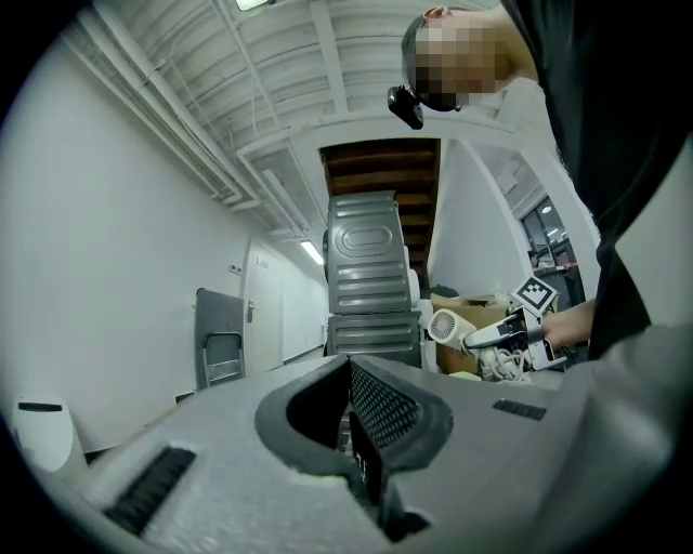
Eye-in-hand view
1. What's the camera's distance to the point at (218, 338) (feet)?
4.3
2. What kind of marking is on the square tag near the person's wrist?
A black and white fiducial-style pattern
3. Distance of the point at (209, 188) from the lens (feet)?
4.7
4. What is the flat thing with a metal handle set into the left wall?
A door
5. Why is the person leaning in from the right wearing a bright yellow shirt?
The shirt is actually black
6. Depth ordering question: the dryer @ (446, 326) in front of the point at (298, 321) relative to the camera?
Yes.
